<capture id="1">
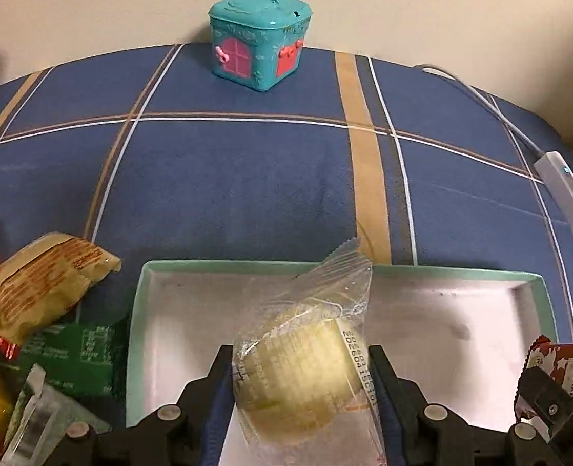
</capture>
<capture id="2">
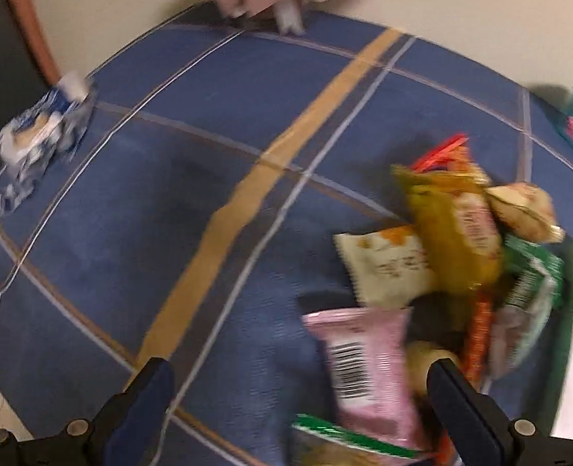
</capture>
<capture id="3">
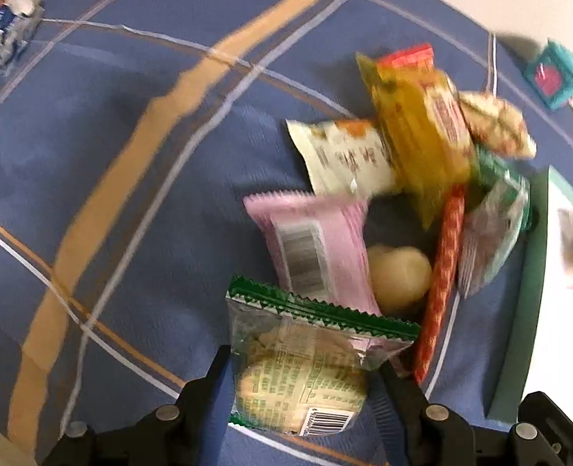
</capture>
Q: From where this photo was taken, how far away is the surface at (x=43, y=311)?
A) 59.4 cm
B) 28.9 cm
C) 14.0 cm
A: C)
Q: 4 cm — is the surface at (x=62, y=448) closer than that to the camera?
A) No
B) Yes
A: A)
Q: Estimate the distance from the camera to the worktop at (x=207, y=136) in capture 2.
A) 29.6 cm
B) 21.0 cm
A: A)
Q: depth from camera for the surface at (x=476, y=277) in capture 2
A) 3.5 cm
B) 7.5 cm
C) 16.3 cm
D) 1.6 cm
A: C)
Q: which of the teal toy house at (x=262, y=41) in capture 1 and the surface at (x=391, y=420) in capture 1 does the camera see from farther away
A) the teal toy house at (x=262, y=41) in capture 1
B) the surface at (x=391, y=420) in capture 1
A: A)
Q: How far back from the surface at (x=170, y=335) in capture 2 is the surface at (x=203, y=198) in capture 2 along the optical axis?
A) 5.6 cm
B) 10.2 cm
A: A)
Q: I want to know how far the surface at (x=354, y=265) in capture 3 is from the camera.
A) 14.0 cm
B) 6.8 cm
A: A)
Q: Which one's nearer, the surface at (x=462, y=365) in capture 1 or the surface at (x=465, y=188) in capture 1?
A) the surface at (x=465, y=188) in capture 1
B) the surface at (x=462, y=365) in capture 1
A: B)
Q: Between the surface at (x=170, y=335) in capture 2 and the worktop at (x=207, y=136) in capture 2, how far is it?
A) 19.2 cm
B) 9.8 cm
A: A)
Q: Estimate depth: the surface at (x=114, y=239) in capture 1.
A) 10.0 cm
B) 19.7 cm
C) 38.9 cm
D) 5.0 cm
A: B)
